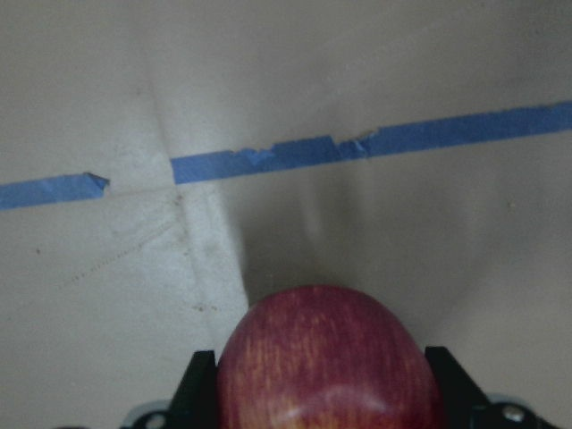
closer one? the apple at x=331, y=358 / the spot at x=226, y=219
the apple at x=331, y=358
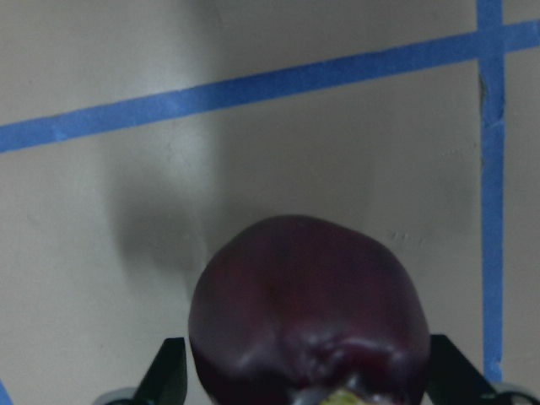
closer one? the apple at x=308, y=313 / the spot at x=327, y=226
the apple at x=308, y=313
